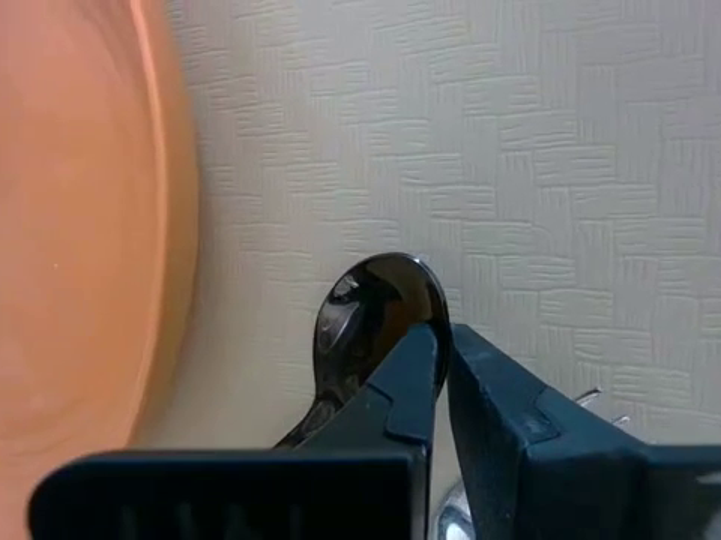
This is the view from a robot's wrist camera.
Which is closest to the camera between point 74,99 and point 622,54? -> Point 622,54.
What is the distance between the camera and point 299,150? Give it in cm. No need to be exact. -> Roughly 14 cm.
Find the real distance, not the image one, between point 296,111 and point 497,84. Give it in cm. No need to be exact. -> Roughly 5 cm.
